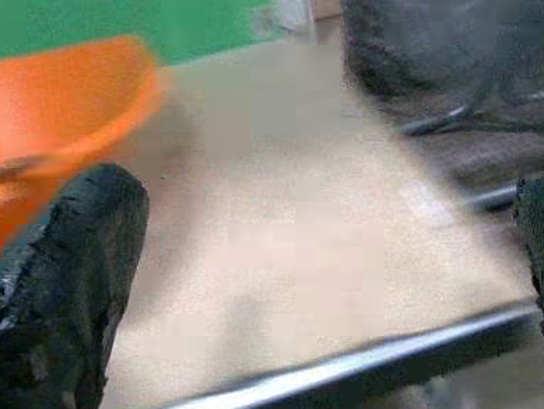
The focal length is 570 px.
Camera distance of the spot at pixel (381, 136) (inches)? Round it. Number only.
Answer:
12
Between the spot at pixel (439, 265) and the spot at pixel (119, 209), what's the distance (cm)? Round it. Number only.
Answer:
15
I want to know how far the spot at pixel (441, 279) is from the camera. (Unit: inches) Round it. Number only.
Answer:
8
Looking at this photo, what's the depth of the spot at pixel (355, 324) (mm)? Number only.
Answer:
192
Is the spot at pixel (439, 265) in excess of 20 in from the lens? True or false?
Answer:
false
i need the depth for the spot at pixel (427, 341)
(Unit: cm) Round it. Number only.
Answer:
19
